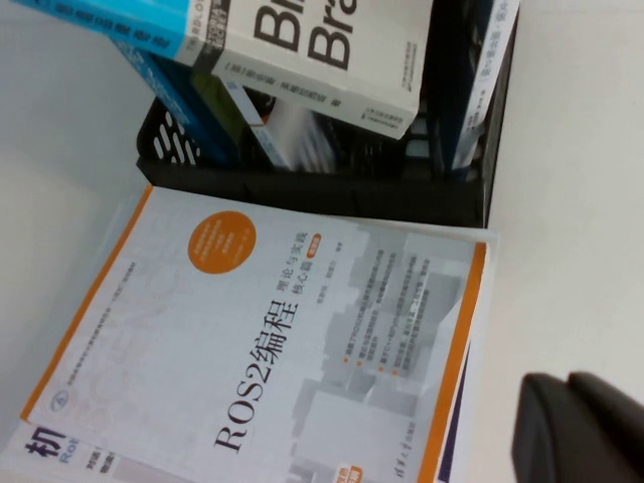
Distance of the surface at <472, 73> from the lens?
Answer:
13.8 in
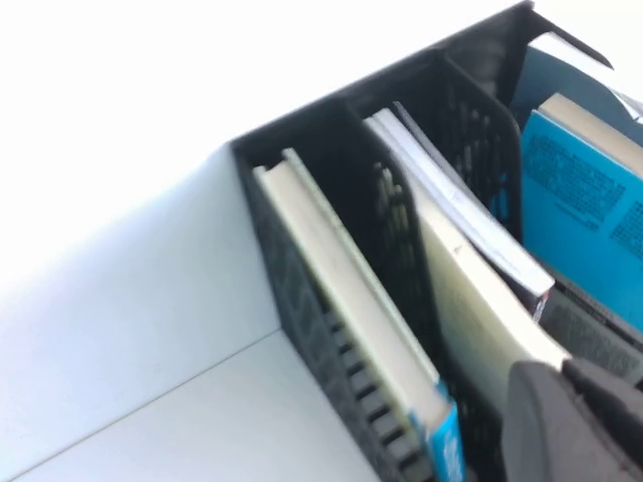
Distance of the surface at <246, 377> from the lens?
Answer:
24.4 in
